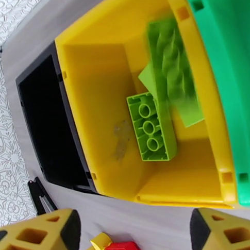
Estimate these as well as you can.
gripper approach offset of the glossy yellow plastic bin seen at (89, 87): 11.4 cm
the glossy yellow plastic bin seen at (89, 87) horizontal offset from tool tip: left 4.5 cm
